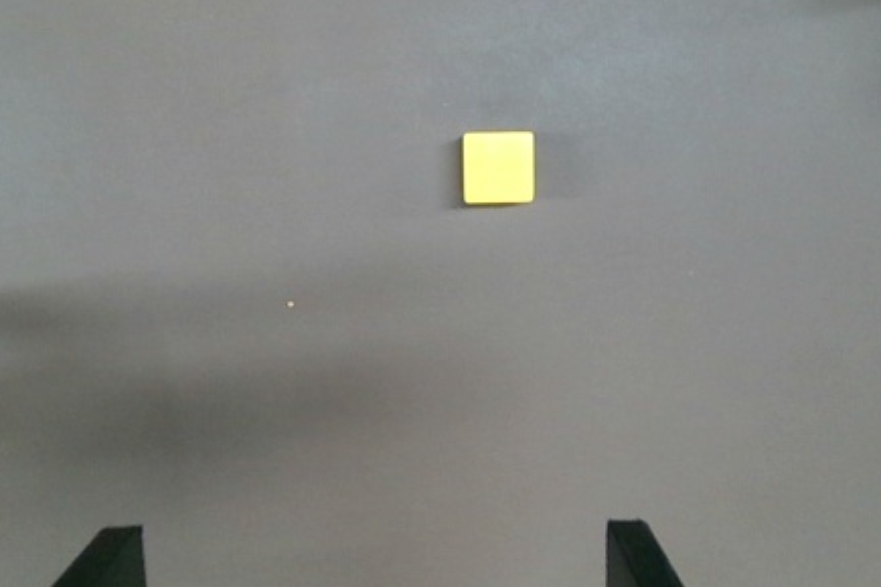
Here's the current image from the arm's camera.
the yellow cube forward distance from tips along the tool axis (inches): 16.0
pre-approach fingertip alignment for the yellow cube (inches): 2.5 to the right, then 3.2 up
